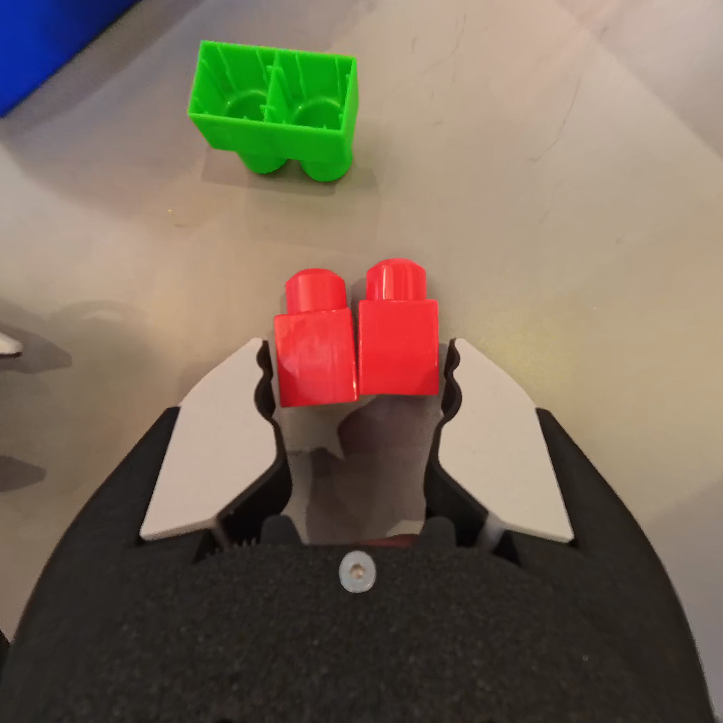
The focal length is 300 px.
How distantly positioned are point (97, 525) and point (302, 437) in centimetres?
9.4

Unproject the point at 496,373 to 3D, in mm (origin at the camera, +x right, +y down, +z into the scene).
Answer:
(45, 4, 102)

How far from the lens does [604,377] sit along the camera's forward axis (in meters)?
0.145

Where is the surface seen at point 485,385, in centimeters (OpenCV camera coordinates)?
(4.0, 0.8, 9.7)

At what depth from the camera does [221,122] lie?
0.121 metres

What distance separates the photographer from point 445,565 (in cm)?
5.0

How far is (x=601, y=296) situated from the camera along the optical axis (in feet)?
0.484

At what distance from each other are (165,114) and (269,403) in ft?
0.582

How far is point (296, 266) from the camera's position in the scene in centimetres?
15.6

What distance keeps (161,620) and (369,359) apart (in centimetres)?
9.1

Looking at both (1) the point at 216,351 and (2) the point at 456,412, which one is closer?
(2) the point at 456,412

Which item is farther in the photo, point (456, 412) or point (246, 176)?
point (246, 176)

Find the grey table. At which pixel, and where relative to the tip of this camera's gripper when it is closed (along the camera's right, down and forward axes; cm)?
(547, 196), offset (9.4, -7.3, 0.8)

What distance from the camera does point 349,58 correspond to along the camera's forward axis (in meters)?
0.119

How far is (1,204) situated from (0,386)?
0.325ft

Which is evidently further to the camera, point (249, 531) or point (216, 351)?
point (216, 351)

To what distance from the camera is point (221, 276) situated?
15.7 cm

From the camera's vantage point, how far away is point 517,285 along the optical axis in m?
0.150
